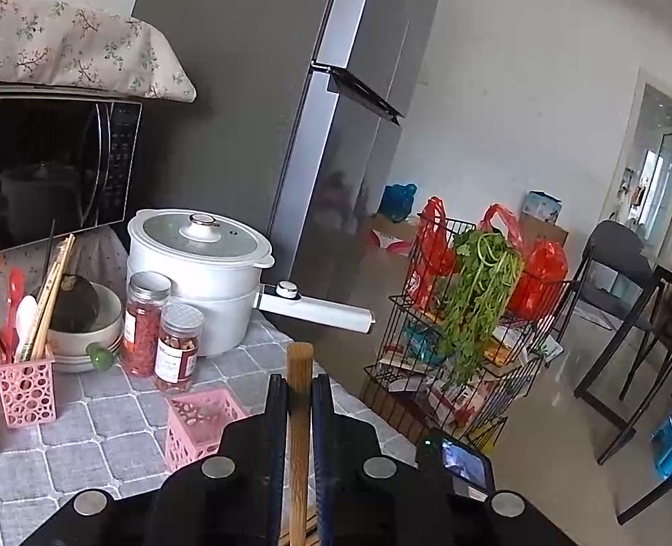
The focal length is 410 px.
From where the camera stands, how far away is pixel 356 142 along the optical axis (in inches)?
38.03

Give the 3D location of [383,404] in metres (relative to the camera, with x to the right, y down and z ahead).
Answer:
(0.110, 0.293, 0.887)

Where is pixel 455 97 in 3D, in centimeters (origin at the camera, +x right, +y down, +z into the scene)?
(87.4, -125.0, 268.1)

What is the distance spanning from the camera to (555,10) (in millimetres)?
2256

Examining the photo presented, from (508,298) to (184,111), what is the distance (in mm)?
764

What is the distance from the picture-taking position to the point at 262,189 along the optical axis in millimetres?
826

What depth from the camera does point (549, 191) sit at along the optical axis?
2605 millimetres

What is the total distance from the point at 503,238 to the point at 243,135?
545mm

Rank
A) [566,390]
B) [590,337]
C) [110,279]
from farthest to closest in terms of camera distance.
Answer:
1. [590,337]
2. [566,390]
3. [110,279]

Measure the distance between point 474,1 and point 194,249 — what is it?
3010mm

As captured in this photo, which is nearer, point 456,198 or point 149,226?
point 149,226

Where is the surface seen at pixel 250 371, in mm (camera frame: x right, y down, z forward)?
(-135, 157, 635)

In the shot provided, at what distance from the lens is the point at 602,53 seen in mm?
2213

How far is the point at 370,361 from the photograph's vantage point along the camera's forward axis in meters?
1.387

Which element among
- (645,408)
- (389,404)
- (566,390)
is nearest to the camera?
(389,404)

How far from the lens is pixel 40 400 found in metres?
0.369

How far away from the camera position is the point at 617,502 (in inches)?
38.26

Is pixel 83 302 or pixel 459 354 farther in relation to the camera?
pixel 459 354

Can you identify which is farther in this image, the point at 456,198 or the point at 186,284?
the point at 456,198

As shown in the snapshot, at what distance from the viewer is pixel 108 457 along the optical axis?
1.262 ft

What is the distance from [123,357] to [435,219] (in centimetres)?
60.6

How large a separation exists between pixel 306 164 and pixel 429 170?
2.243 m

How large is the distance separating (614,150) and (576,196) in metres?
0.475
